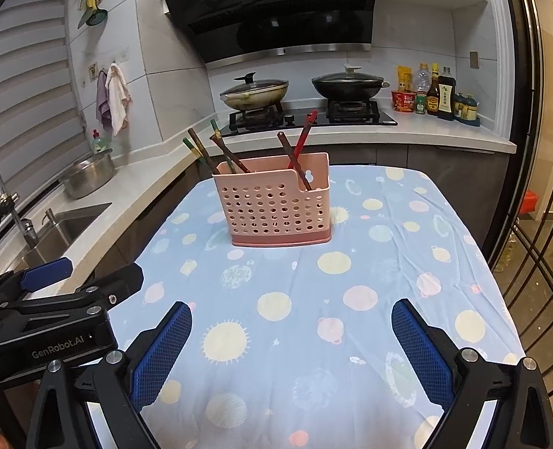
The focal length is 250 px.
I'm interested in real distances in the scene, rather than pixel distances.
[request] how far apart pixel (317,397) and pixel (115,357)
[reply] roughly 23.4 cm
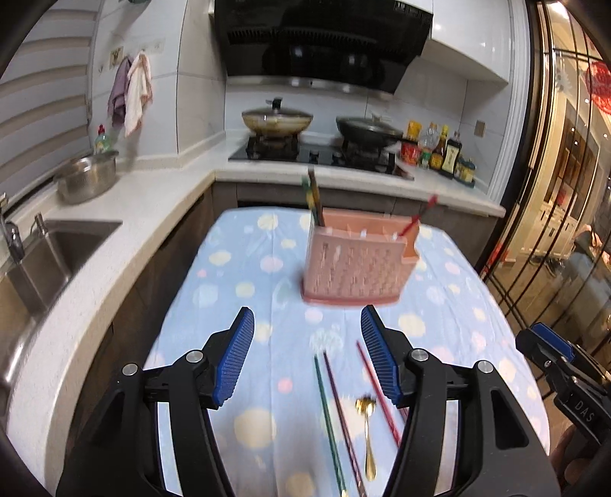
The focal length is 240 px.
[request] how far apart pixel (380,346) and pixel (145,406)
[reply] roughly 9.3 cm
